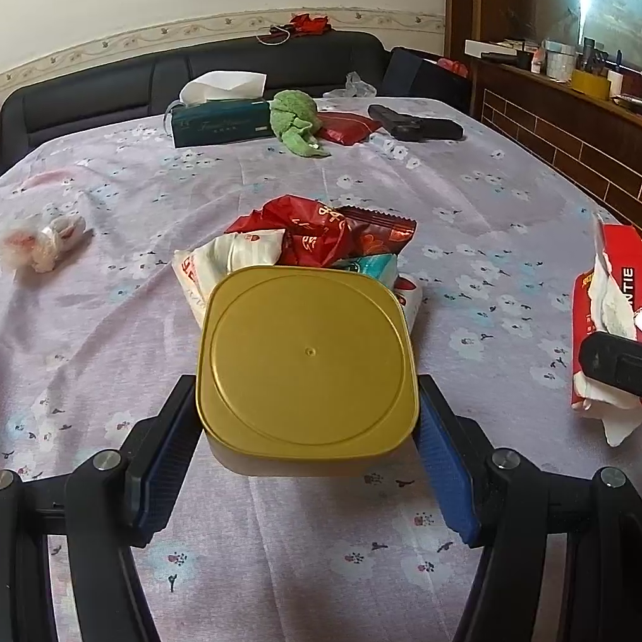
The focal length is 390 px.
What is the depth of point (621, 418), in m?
0.140
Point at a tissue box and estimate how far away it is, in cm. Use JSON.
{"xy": [218, 119], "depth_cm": 50.5}
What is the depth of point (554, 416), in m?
0.175
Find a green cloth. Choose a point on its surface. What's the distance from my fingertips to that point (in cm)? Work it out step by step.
Where the fingertips would meet: at (306, 382), depth ≈ 13.1 cm
Green cloth: at (297, 119), depth ≈ 49.2 cm
Ahead = object depth - fingertip depth = 49.2 - 13.1 = 36.1 cm
Right of the fingertips ≈ -1.3 cm
Down from the fingertips ≈ -25.2 cm
Straight-line distance = sqrt(ahead^2 + right^2 + down^2) = sqrt(36.1^2 + (-1.3)^2 + (-25.2)^2) = 44.0 cm
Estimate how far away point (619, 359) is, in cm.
10.8
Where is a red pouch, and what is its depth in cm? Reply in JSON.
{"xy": [346, 126], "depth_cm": 52.1}
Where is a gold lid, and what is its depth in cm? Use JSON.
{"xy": [307, 359], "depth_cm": 10.9}
